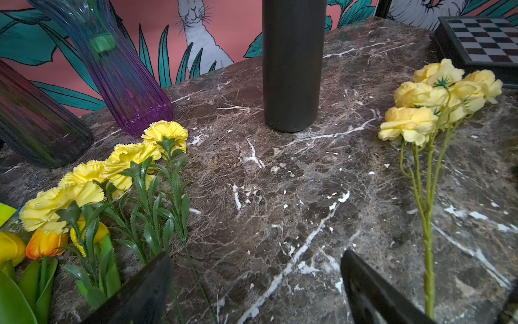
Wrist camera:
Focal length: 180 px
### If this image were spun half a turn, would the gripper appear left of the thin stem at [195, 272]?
yes

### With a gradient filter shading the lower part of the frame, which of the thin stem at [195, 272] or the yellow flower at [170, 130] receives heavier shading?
the thin stem

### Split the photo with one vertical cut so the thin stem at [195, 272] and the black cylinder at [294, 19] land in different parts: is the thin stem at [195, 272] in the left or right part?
left

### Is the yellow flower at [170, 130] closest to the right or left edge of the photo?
left

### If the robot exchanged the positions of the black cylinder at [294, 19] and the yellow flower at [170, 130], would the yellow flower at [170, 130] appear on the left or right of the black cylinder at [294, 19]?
right

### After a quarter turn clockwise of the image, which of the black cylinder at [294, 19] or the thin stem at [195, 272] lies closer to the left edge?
the thin stem

